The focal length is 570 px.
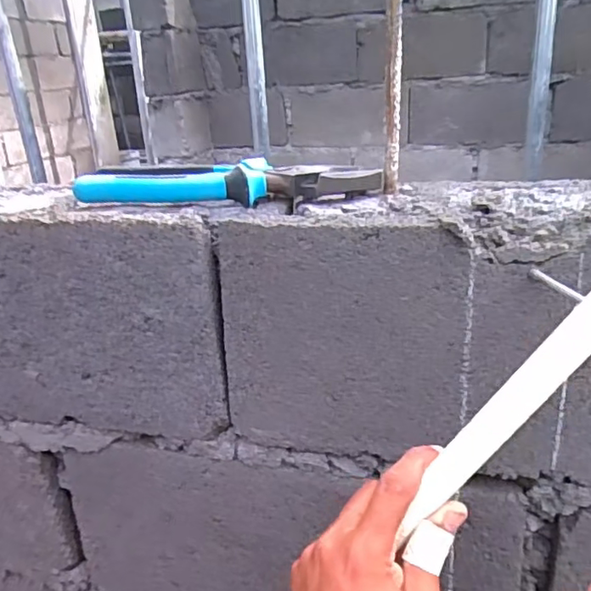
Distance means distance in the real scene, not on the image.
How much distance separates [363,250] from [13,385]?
0.342 meters

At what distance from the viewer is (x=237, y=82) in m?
2.097

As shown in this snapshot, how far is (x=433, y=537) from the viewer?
341 millimetres

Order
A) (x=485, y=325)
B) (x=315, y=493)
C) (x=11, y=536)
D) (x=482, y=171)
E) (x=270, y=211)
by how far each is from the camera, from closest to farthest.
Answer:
(x=485, y=325)
(x=270, y=211)
(x=315, y=493)
(x=11, y=536)
(x=482, y=171)

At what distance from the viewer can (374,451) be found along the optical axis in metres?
0.437

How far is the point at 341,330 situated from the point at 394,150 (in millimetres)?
137

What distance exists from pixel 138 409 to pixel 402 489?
0.245 metres

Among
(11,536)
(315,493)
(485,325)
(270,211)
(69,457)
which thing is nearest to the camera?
(485,325)

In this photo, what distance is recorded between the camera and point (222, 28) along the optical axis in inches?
78.44

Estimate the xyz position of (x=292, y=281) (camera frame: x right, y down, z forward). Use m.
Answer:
(-0.002, -0.010, 0.400)

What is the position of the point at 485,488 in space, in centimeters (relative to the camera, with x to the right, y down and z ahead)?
(14.2, 14.4, 42.9)

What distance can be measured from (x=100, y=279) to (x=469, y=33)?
1693 mm

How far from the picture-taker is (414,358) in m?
0.398

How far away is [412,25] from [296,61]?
0.396 metres

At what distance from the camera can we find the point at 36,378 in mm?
498

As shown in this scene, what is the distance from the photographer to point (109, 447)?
1.675 ft

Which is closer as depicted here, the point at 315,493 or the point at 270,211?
the point at 270,211

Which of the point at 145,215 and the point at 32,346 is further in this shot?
the point at 32,346

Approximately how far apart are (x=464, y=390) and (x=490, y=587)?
0.585 ft

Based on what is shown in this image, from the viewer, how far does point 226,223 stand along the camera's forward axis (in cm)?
39.8

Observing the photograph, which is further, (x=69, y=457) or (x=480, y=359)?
(x=69, y=457)

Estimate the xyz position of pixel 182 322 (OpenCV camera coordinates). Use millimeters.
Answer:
(-85, 20, 436)

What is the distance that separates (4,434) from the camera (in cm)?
53.6
